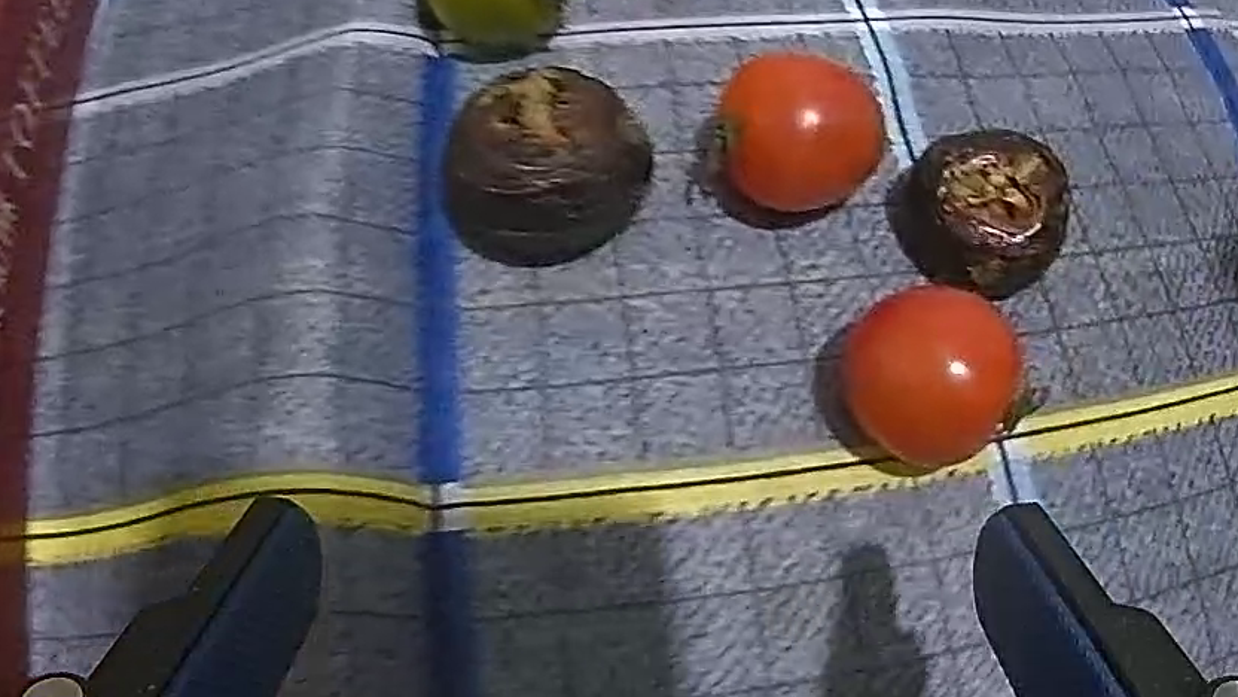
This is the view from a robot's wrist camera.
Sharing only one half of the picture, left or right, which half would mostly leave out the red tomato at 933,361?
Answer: Left.
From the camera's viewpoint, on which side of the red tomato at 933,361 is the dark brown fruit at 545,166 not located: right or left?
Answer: Right.
